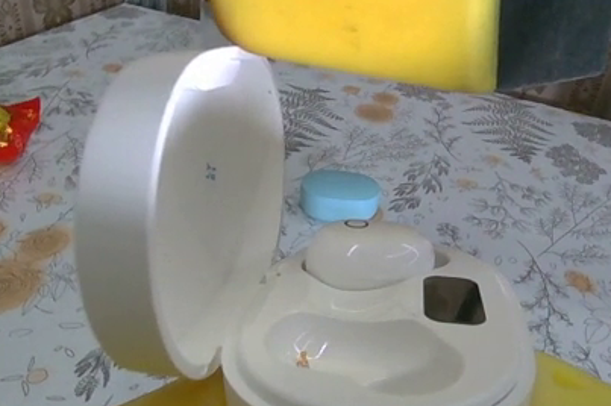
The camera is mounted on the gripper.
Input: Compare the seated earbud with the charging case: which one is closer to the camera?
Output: The charging case.
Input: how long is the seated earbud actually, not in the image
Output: 20 millimetres.
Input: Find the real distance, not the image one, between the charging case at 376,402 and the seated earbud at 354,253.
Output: 31 millimetres.
